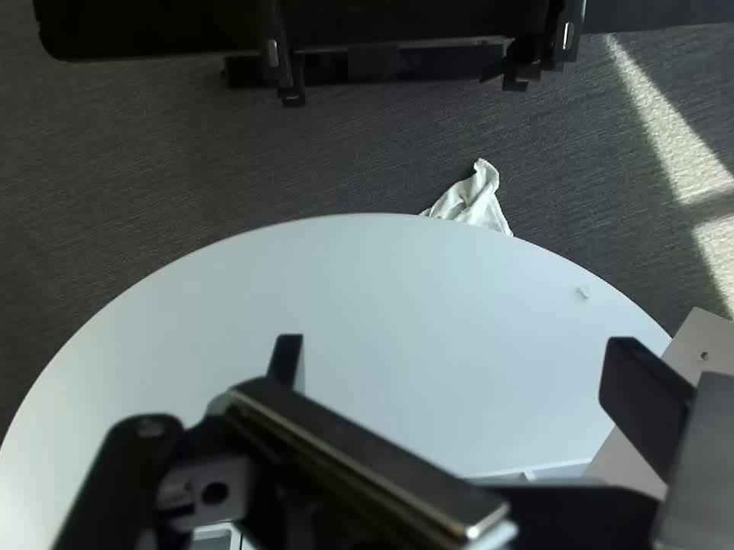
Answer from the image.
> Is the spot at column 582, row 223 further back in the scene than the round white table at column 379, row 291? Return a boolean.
true
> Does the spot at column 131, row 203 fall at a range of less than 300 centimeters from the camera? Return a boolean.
true
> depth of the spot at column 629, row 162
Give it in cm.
about 136.5 centimeters
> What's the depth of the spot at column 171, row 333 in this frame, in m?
about 0.660 meters
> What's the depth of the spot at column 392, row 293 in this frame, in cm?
about 65.5 centimeters
